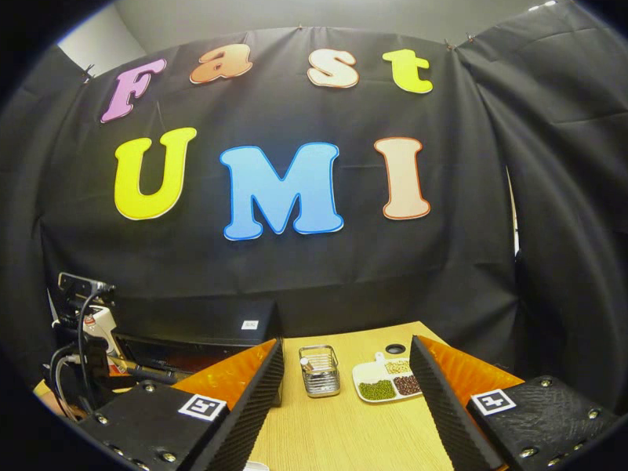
Is point (308, 280) less than 890 millimeters away from where the picture was taken? Reply YES or NO.
Answer:
YES.
distance from camera to point (438, 139)?
Answer:
About 696 millimeters.
Which is further into the scene, point (415, 178) or point (151, 367)?
Answer:
Point (415, 178).
